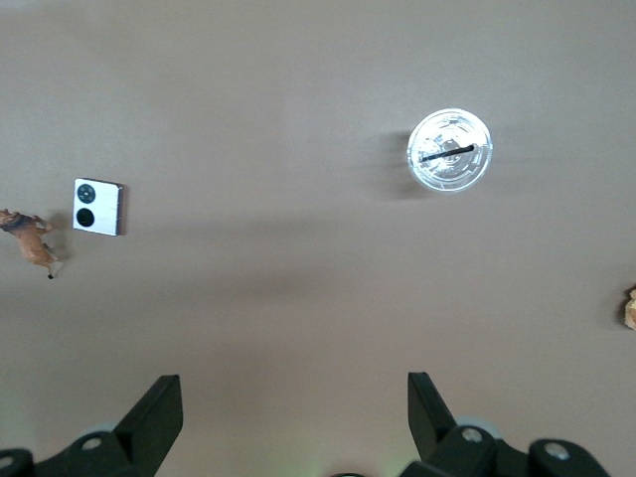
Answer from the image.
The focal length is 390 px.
The estimated width of the phone is 8.2 cm.
The scene depth at the phone is 63.0 cm.
Going straight from the lion statue at x=30, y=239 to the phone at x=97, y=208 covers 11.4 cm.
The range from the camera to the lion statue is 61.2 cm.
